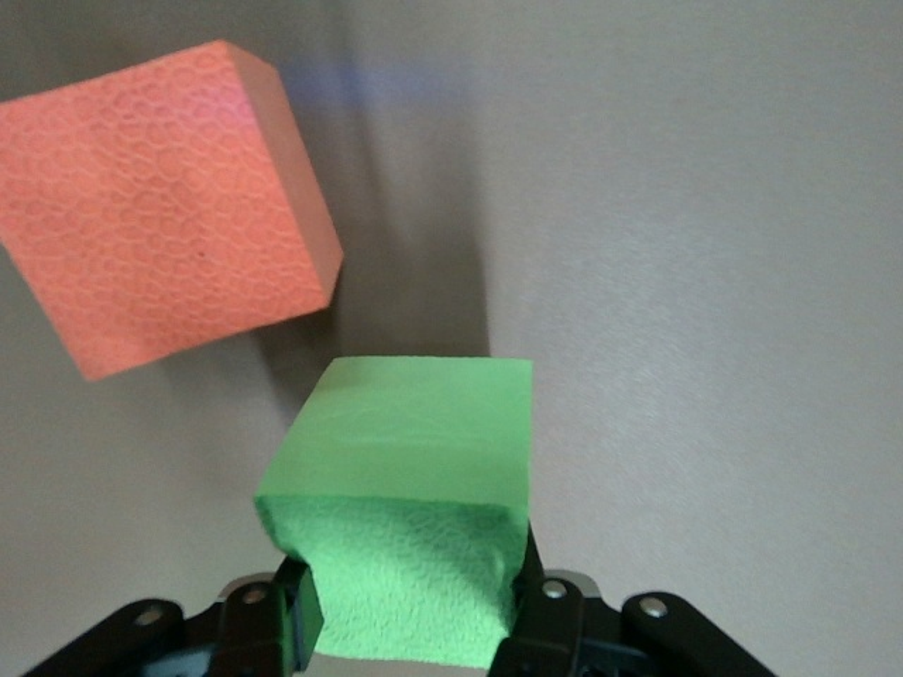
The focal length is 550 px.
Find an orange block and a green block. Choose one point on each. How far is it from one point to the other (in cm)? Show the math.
Orange block: at (155, 206), depth ≈ 11.7 cm
Green block: at (408, 494), depth ≈ 10.9 cm
Gap in the image plane ≈ 8.1 cm
Depth gap = 11.7 - 10.9 = 0.8 cm
Total distance = sqrt(gap in the image plane^2 + depth gap^2) = sqrt(8.1^2 + 0.8^2) = 8.1 cm
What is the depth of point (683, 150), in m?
0.174
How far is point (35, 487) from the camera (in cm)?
22.5
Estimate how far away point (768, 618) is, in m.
0.244
